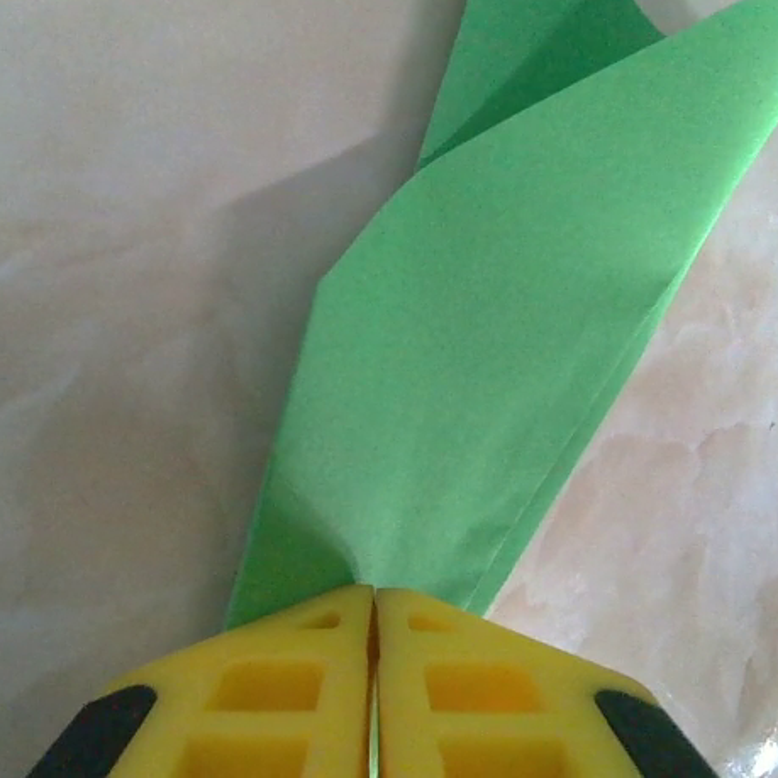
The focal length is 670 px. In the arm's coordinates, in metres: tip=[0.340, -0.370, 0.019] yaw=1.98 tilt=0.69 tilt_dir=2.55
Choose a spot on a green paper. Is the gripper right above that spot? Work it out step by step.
Green paper: at (483, 324)
Spot straight below the gripper: (365, 614)
Gap right in the picture ≈ 0.013 m
Gap up in the picture ≈ 0.041 m
Picture right, in the arm's axes = (cos(yaw), sin(yaw)) = (cos(1.98), sin(1.98)) = (-0.398, 0.917)
Picture up, in the arm's axes = (-sin(yaw), cos(yaw)) = (-0.917, -0.398)
Move = gap right × picture right + gap up × picture up = 0.013 × (-0.398, 0.917) + 0.041 × (-0.917, -0.398) = (-0.043, -0.004) m
Goal = tip + move = (0.340, -0.370) + (-0.043, -0.004) = (0.297, -0.374) m
Length of the move = √((-0.043)² + (-0.004)²) = 0.043 m
Lined up (within 0.02 m)? 0.043 ≥ 0.02, so no
